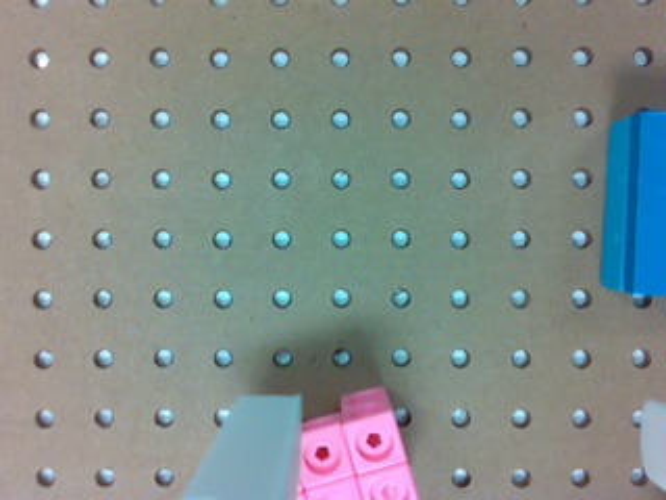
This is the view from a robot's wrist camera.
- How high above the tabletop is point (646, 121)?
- 0.022 meters
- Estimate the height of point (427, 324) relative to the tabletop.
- 0.000 meters
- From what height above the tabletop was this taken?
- 0.271 meters
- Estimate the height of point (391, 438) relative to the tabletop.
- 0.040 meters
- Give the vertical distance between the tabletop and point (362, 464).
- 0.040 meters
